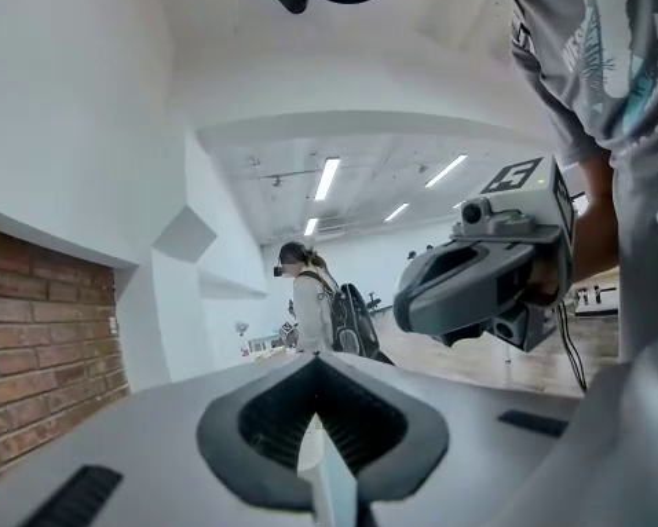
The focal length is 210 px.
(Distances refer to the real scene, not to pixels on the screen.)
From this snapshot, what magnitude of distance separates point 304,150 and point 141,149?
2242 millimetres

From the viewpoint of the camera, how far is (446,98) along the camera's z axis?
1.288m

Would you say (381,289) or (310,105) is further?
(381,289)

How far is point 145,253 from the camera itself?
62.2 centimetres

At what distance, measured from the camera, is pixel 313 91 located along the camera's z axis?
1.026 metres

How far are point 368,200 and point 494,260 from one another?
14.756 feet

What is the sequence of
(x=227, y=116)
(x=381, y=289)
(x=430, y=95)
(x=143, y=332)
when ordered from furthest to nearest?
1. (x=381, y=289)
2. (x=430, y=95)
3. (x=227, y=116)
4. (x=143, y=332)

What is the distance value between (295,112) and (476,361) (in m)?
2.837

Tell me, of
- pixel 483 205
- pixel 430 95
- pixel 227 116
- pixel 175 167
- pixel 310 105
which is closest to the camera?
pixel 483 205

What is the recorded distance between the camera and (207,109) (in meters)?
0.876

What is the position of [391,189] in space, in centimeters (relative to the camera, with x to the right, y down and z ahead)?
(129.4, -151.8, 406.6)

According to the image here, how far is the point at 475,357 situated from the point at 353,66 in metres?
3.057

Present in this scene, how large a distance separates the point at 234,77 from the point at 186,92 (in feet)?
1.010

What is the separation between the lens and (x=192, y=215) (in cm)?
75.1

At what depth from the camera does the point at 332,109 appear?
1028mm

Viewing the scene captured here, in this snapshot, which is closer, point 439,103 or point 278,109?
point 278,109

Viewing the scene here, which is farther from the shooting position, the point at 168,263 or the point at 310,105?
the point at 310,105

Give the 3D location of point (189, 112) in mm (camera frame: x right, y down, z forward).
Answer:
(-754, -828, 842)

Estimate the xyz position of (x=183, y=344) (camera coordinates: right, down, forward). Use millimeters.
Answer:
(-593, 342, 721)

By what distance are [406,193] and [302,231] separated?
8.639 feet

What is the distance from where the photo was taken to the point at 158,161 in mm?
678

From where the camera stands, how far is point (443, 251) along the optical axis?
0.548 ft

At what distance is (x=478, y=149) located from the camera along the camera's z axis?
316.3 cm
